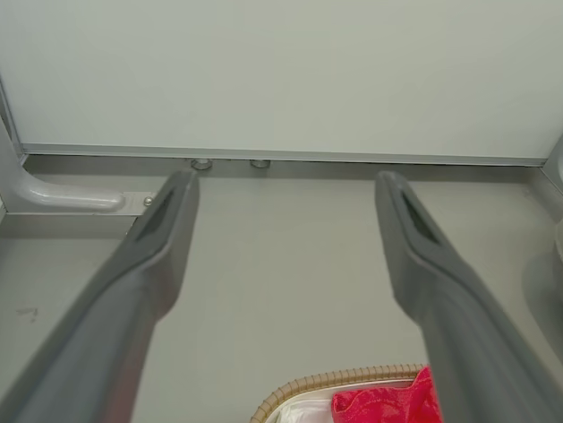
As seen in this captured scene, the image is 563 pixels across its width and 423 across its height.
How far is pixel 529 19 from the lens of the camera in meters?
0.620

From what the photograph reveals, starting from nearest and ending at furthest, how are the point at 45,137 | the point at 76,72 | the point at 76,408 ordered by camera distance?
1. the point at 76,408
2. the point at 76,72
3. the point at 45,137

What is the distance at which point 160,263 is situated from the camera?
8.1cm

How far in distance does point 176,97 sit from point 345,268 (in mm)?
367

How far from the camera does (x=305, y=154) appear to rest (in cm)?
75.5

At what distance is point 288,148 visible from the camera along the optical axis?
29.18 inches

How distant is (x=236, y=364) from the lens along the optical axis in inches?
22.17

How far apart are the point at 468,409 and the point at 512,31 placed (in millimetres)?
719

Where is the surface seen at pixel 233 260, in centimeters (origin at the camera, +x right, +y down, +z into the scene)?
(-7.2, 7.2, 67.2)

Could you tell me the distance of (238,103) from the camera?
66.2cm

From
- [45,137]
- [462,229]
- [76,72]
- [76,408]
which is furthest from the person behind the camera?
[462,229]

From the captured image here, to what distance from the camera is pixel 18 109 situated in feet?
2.042

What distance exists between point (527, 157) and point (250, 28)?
1.949 ft

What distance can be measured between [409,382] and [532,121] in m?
0.573

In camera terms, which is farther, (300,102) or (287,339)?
(300,102)

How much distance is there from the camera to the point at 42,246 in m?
0.643

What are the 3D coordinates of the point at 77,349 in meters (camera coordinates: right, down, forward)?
(-0.030, 0.020, 0.065)

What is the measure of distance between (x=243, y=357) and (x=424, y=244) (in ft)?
1.715

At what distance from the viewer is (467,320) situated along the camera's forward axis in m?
0.072

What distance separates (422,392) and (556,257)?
346mm

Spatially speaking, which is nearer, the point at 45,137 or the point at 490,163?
the point at 45,137

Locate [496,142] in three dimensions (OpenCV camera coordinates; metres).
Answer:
(0.395, -0.128, 0.789)
